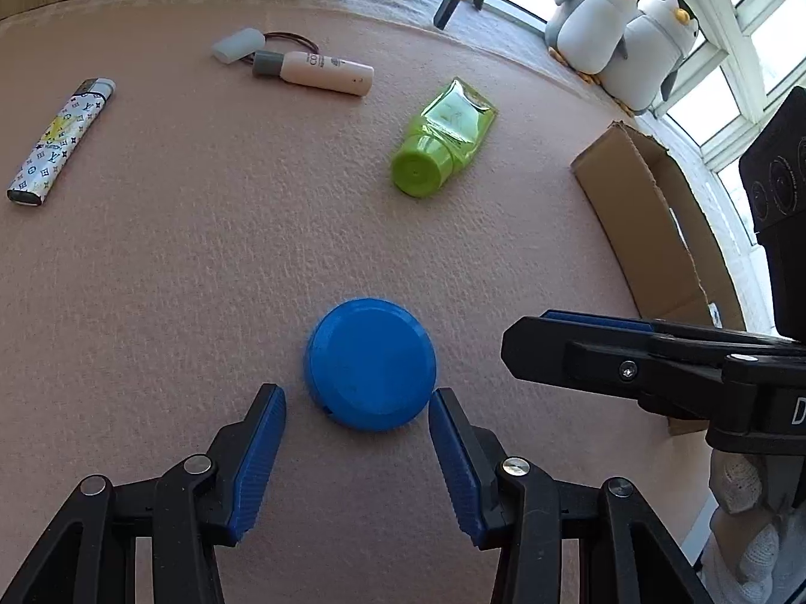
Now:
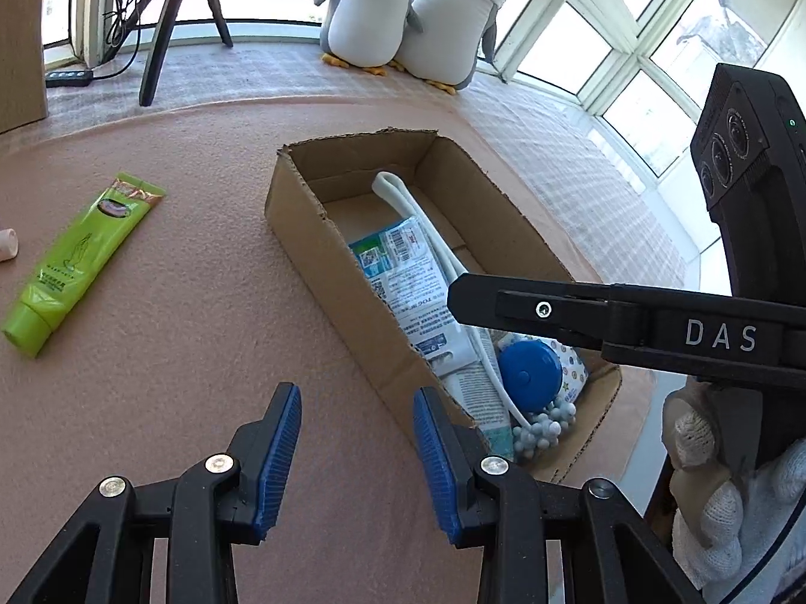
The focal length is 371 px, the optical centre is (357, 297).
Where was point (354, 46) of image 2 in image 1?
[578, 51]
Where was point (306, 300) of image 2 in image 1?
[604, 240]
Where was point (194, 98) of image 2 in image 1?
[477, 42]
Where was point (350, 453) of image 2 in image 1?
hidden
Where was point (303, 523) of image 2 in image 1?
[614, 410]
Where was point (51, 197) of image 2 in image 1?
[386, 63]
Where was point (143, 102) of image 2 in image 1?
[438, 24]
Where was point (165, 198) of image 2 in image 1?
[499, 115]
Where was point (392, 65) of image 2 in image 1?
[594, 76]
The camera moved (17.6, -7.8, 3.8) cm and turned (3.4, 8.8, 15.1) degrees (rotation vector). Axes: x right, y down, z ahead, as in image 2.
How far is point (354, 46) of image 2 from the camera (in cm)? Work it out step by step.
In image 1: (578, 51)
Lens distortion: too large to triangulate
Depth by eye ~ 43.8 cm
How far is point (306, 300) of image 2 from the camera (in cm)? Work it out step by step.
In image 1: (604, 240)
Lens distortion: too large to triangulate
Depth by eye ~ 24.2 cm
